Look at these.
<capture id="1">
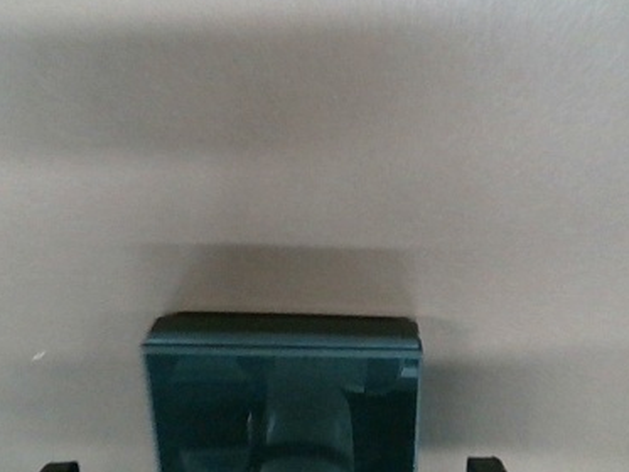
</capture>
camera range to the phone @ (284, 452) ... 0.173 m
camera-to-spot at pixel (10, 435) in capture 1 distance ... 0.198 m
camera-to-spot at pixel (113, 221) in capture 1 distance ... 0.171 m
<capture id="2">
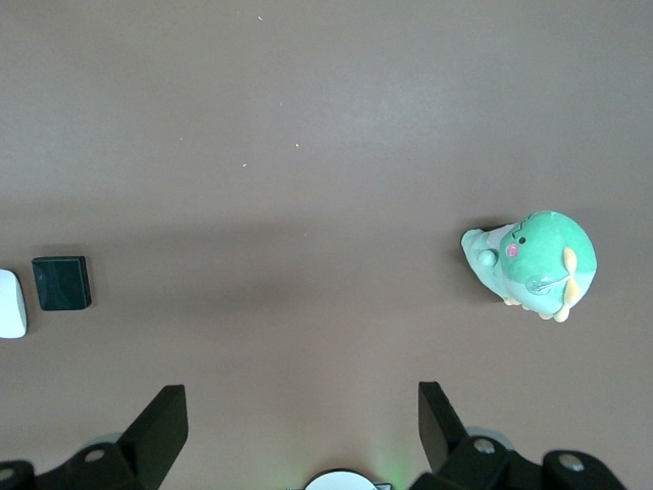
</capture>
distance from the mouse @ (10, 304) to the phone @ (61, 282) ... 0.091 m
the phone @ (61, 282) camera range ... 0.601 m
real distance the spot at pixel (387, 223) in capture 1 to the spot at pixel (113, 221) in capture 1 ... 0.071 m
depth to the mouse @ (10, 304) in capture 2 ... 0.608 m
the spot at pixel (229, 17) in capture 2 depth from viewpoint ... 0.544 m
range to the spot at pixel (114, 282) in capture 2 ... 0.622 m
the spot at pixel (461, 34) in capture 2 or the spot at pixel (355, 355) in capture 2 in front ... the spot at pixel (461, 34) in capture 2
